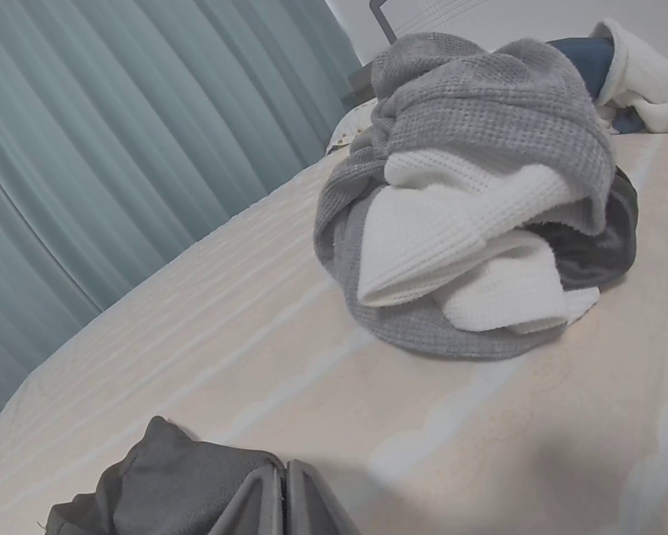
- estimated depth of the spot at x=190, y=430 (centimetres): 15.8
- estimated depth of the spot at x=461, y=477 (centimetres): 8.6
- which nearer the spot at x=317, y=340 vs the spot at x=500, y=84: spot at x=500, y=84
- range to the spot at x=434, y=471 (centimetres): 9.2
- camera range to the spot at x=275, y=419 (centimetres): 14.2
